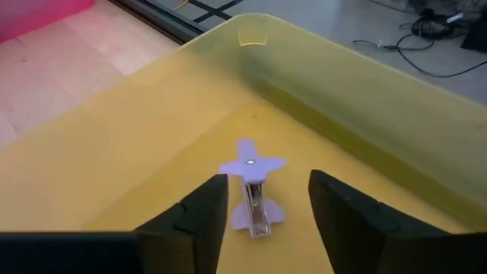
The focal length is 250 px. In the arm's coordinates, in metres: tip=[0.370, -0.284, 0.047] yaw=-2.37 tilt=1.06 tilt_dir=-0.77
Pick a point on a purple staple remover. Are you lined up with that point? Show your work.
Purple staple remover: at (251, 189)
Going straight down, the gripper lands at: (267, 218)
Offset right in the image ~ -0.008 m
Offset up in the image ~ 0.010 m
Image right, in the arm's axes = (cos(yaw), sin(yaw)) = (cos(-2.37), sin(-2.37)) = (-0.717, -0.697)
Image up, in the arm's axes = (-sin(yaw), cos(yaw)) = (0.697, -0.717)
Move = offset right * image right + offset up * image up = -0.008 * (-0.717, -0.697) + 0.010 * (0.697, -0.717) = (0.013, -0.002) m
Goal = tip + move = (0.370, -0.284) + (0.013, -0.002) = (0.383, -0.286) m
Length of the move = sqrt(0.013**2 + (-0.002)**2) = 0.013 m
Lined up (within 0.02 m)? 0.013 < 0.02, so yes
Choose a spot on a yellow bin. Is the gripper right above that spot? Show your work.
Yellow bin: at (365, 99)
Going straight down, the gripper lands at: (267, 218)
Offset right in the image ~ 0.058 m
Offset up in the image ~ 0.051 m
Image right, in the arm's axes = (cos(yaw), sin(yaw)) = (cos(-2.37), sin(-2.37)) = (-0.717, -0.697)
Image up, in the arm's axes = (-sin(yaw), cos(yaw)) = (0.697, -0.717)
Move = offset right * image right + offset up * image up = 0.058 * (-0.717, -0.697) + 0.051 * (0.697, -0.717) = (-0.006, -0.077) m
Goal = tip + move = (0.370, -0.284) + (-0.006, -0.077) = (0.364, -0.361) m
Length of the move = sqrt((-0.006)**2 + (-0.077)**2) = 0.077 m
Lined up (within 0.02 m)? 0.077 >= 0.02, so no
